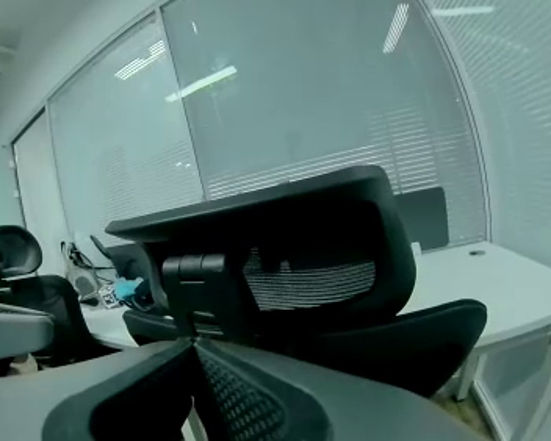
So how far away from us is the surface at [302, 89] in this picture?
1.003m
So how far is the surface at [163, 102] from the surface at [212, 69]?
0.322m
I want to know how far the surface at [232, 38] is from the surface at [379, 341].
1.318m
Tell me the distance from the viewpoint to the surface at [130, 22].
1.049m
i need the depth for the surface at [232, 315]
0.168m
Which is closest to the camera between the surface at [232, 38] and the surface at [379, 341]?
The surface at [379, 341]
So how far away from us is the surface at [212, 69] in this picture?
1.045m
